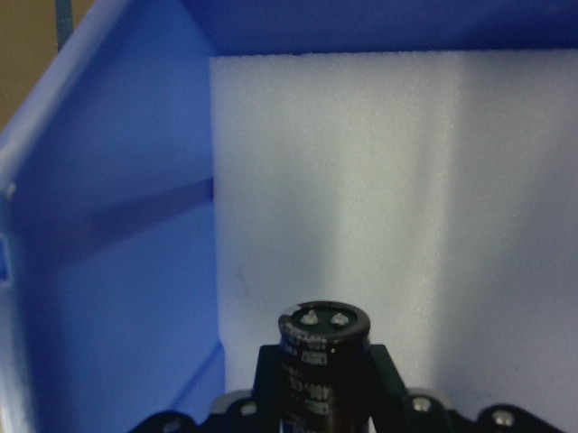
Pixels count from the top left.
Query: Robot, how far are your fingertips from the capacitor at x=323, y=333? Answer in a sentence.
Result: The gap from the gripper tips to the capacitor is around 1.2 inches.
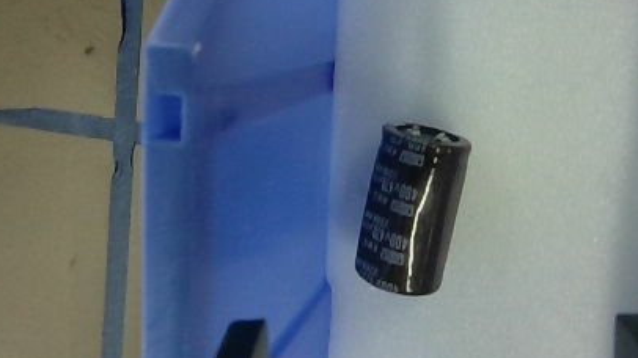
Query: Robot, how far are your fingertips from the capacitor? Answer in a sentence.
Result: The gap from the gripper tips to the capacitor is around 3.0 inches.
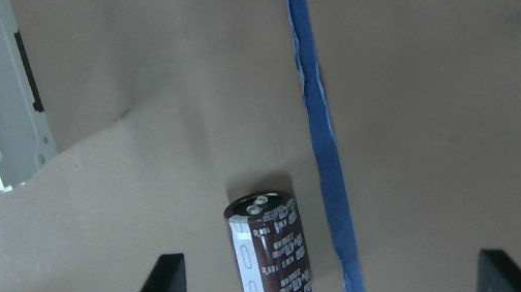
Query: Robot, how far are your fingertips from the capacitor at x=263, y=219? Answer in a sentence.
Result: The gap from the gripper tips to the capacitor is around 1.4 inches.
